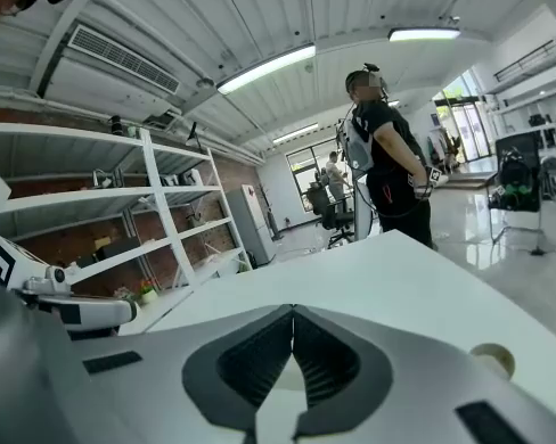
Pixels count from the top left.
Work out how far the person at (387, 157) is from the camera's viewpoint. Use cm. 85.9 centimetres
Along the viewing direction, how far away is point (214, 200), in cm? 315.0 centimetres
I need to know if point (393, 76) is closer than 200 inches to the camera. yes
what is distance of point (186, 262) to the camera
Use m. 1.339 metres
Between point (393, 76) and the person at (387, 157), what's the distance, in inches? 138.9 inches
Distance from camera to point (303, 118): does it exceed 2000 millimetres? yes
